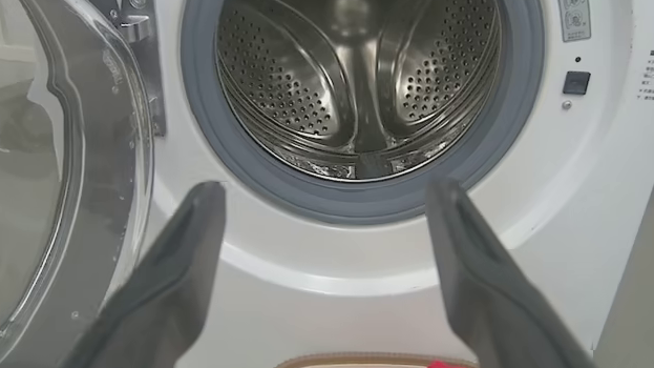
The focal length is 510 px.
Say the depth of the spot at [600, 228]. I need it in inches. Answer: 19.8
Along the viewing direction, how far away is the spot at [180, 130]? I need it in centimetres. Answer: 48.8
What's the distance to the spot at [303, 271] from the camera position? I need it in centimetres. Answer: 57.4
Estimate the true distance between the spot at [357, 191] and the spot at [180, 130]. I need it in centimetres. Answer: 18.8
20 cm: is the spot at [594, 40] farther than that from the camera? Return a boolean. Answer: True
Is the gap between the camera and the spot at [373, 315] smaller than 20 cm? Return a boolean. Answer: False
